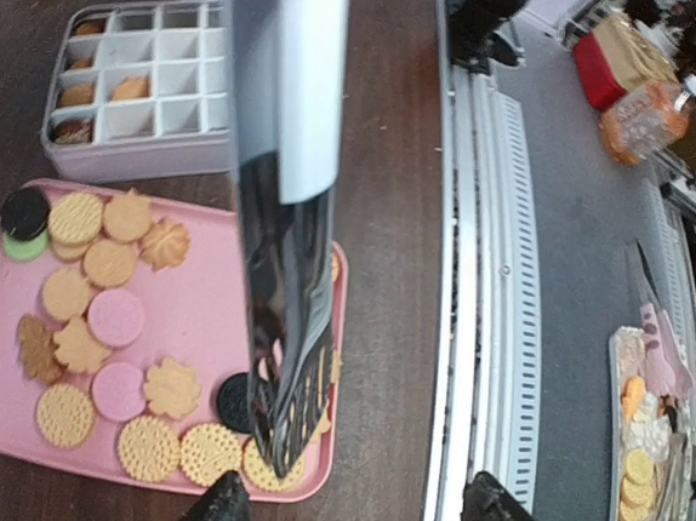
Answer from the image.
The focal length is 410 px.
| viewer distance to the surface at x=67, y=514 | 21 cm |
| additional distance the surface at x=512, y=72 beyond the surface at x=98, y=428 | 31 cm |
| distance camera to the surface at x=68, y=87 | 28 cm |
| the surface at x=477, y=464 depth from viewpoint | 33 cm |
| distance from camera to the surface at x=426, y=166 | 43 cm |
